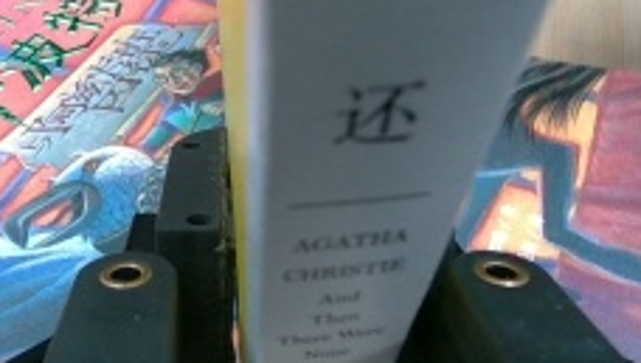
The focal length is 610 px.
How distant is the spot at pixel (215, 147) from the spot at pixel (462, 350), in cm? Approximately 5.5 cm.
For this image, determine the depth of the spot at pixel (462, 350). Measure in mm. Approximately 74 mm.
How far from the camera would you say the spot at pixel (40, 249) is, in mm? Approximately 145 mm.
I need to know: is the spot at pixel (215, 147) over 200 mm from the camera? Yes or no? No.
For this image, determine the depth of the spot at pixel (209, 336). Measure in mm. Approximately 85 mm.
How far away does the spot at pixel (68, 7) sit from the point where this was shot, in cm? Approximately 21.0 cm.
